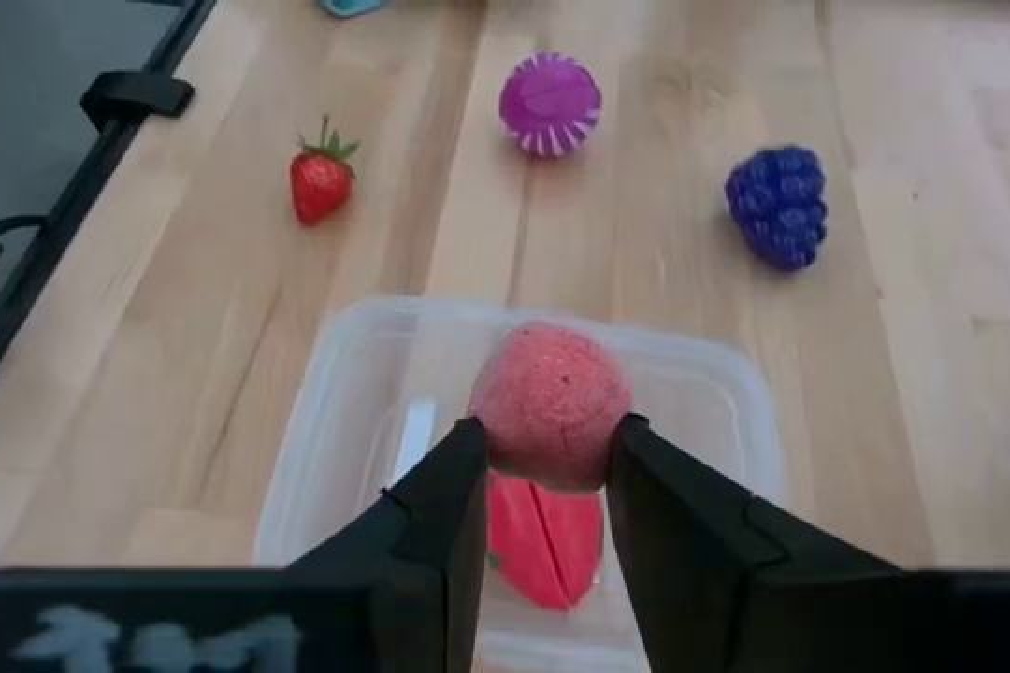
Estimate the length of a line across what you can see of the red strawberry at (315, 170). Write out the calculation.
Actual size ~ 3.2 cm
Edge pixels: (290, 168), (353, 175)
Apparent size = sqrt((353 - 290)**2 + (175 - 168)**2) = 63 px
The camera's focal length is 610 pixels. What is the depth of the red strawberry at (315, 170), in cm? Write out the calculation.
Distance from the camera = focal length * actual size / apparent size = 610 * 3.2 / 63 = 31.0 cm
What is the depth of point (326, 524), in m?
0.246
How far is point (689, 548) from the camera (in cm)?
6.9
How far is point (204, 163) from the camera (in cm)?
33.8
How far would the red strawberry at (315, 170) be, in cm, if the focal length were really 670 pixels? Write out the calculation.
Distance from the camera = focal length * actual size / apparent size = 670 * 3.2 / 63 = 34.0 cm
